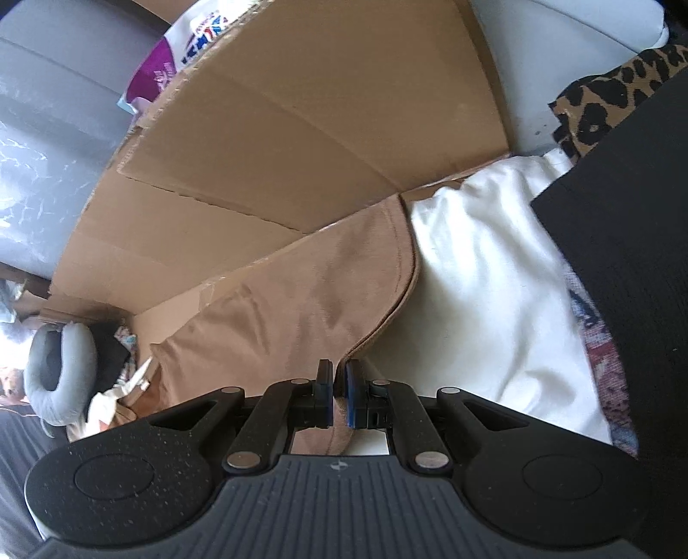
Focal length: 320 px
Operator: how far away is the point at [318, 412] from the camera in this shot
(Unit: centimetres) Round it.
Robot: Around 9 cm.
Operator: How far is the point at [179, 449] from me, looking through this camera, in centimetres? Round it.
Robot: Around 5 cm.
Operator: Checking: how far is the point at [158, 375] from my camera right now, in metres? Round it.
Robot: Around 0.43 m.
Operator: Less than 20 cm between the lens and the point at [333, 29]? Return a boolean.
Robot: True
